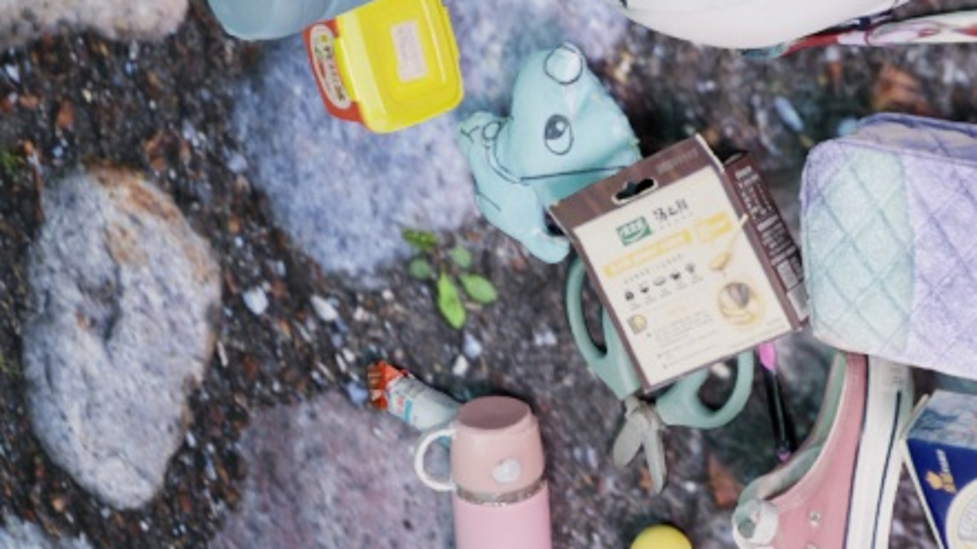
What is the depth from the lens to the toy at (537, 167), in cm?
122.7
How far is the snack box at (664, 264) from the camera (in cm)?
117.0
